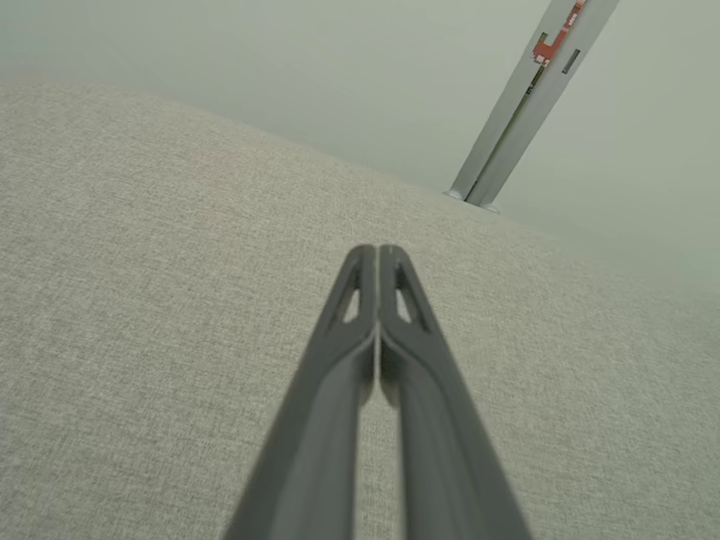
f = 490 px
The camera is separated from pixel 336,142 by 736 mm.
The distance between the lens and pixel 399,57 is 653 mm.
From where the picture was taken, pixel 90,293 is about 229 mm away.
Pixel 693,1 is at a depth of 585 mm.
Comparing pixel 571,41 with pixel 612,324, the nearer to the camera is pixel 612,324.
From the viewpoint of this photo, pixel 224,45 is 657 mm away.
